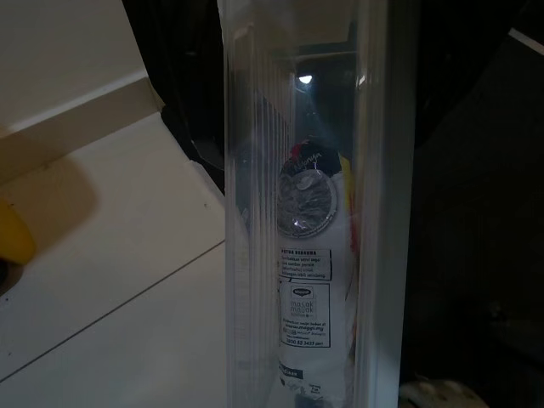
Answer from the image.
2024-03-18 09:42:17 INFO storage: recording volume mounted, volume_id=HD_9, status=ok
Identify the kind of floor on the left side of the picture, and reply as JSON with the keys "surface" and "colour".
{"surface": "tiled floor", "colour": "white"}
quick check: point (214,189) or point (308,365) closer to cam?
Point (308,365).
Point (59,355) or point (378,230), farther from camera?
Point (59,355).
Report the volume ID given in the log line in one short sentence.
The volume ID is HD_9.
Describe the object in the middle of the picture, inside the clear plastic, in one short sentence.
It is a white package with printed labels on it.
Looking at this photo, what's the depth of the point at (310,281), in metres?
0.100 m.
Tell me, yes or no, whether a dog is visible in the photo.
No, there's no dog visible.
